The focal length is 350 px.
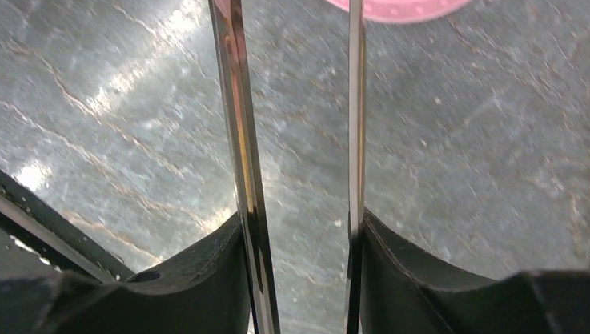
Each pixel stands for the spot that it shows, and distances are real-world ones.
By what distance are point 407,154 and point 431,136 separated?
0.02 meters

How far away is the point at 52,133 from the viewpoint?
19.9cm

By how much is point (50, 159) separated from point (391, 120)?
0.20 meters

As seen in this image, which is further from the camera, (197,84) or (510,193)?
(510,193)

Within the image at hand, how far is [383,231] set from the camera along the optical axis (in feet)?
0.36

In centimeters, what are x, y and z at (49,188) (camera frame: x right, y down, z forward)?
(-14.6, 1.3, 21.0)

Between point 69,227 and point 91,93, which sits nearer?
point 91,93

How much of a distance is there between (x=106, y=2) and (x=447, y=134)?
200 millimetres

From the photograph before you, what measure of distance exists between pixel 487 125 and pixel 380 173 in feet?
0.23

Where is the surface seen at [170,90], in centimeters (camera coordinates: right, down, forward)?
(-6.9, -4.2, 19.3)

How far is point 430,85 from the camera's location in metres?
0.20

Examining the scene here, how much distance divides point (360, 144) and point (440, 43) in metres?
0.07

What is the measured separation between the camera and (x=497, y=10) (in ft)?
0.60

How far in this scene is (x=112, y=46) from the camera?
18.4cm

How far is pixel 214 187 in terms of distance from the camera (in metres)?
0.21

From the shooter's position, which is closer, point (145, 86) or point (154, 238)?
point (145, 86)

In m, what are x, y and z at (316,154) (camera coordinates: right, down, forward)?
(0.013, -0.007, 0.208)

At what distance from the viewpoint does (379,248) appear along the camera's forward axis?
93 mm

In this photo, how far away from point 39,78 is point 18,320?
7.92 inches

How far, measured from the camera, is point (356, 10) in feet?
0.53

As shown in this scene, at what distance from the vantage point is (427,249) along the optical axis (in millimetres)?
233
